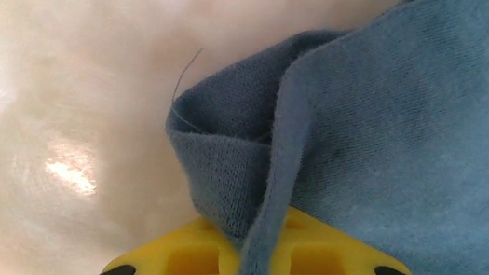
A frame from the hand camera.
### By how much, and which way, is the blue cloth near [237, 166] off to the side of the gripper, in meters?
The side-to-side move that centers the gripper on the blue cloth near [237, 166] is 0.003 m to the left.

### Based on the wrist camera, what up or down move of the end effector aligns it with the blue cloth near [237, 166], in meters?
Measured in the wrist cam image, the blue cloth near [237, 166]'s vertical distance from the end effector's aim line is 0.030 m up.

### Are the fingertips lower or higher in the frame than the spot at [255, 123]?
The fingertips are lower in the frame.

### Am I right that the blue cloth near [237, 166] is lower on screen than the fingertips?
No.

